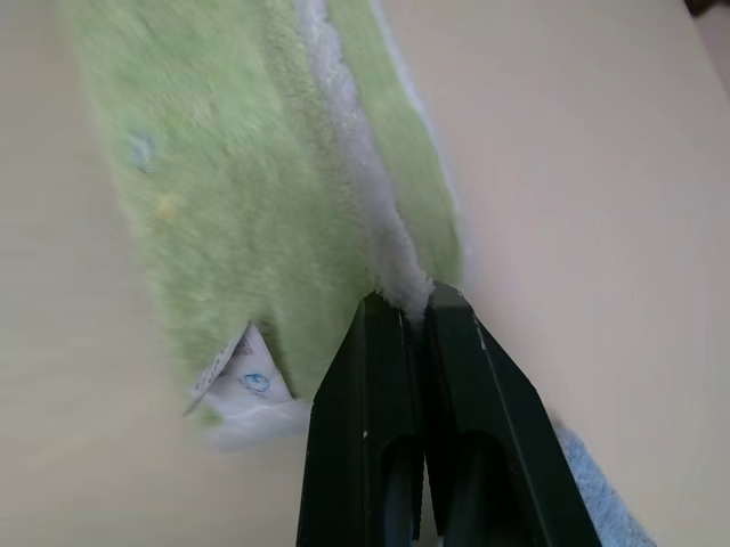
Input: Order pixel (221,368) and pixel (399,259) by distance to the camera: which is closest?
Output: pixel (399,259)
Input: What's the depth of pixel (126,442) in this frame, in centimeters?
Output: 11.9
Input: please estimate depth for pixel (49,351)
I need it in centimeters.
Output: 11.8
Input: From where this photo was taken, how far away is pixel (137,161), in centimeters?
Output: 13.4
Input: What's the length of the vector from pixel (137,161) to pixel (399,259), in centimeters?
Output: 9.5
